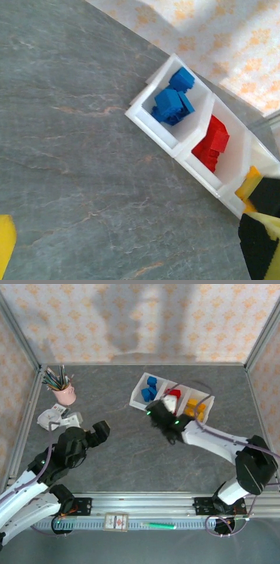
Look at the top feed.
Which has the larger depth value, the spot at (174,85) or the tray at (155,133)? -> The spot at (174,85).
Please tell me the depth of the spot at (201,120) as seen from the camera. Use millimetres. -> 428 mm.
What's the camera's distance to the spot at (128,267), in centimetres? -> 30.8 cm.
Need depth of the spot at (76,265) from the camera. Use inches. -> 10.6 in.
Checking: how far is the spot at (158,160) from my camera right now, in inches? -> 17.0 in.
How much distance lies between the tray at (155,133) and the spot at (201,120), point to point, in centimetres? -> 9.1 cm.
